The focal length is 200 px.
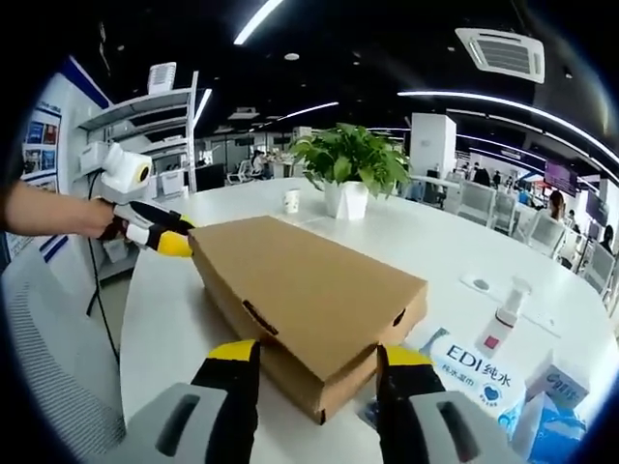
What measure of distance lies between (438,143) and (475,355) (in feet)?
19.362

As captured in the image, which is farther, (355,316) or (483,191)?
(483,191)

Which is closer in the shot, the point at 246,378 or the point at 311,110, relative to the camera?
the point at 246,378

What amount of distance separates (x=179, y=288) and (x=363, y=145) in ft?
1.881

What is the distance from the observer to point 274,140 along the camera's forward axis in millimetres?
6008

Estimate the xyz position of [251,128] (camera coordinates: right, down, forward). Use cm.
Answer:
(-216.1, -397.5, 553.1)

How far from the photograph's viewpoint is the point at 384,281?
15.7 centimetres

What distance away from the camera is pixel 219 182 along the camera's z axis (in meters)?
2.364

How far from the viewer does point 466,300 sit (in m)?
0.285

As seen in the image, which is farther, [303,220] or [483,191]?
[483,191]

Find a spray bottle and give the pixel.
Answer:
(498, 329)

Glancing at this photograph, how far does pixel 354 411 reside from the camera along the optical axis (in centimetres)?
14.7

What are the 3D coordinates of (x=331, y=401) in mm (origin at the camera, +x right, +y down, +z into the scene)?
(8, 94, 102)

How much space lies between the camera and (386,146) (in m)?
0.527

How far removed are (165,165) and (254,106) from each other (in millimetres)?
3184

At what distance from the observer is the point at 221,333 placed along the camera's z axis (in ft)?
0.752

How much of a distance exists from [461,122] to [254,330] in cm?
689.5

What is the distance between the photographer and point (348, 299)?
0.443 feet
